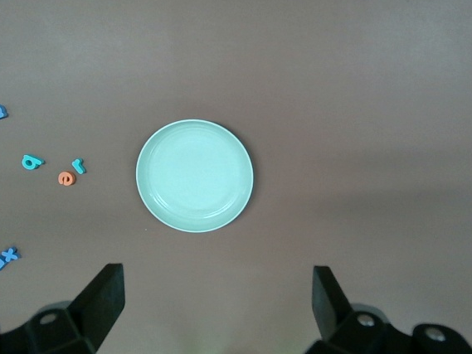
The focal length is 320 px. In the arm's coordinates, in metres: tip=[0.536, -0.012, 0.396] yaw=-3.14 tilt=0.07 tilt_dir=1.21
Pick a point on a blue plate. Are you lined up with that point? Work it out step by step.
Blue plate: at (193, 171)
Spot straight below the gripper: (239, 150)
Gap right in the picture: about -0.081 m
Gap up in the picture: about -0.040 m
Picture right, in the arm's axes = (cos(yaw), sin(yaw)) = (cos(-3.14), sin(-3.14)) = (-1.000, -0.002)
Picture up, in the arm's axes = (-sin(yaw), cos(yaw)) = (0.002, -1.000)
Move = gap right * picture right + gap up * picture up = -0.081 * (-1.000, -0.002) + (-0.040) * (0.002, -1.000) = (0.081, 0.040) m
New position = tip + move = (0.536, -0.012) + (0.081, 0.040) = (0.617, 0.028) m
Length of the move = sqrt(0.081^2 + 0.040^2) = 0.090 m
Lined up (within 0.02 m)? 0.090 >= 0.02, so no
